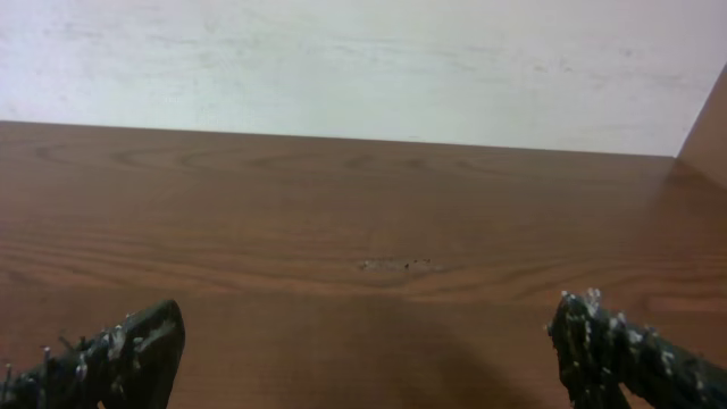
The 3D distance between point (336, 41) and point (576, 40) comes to three hundred forty-seven millimetres.
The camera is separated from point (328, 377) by two hundred fifty-five millimetres.
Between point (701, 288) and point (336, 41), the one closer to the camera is point (701, 288).
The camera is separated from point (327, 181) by four hundred eighty-four millimetres.
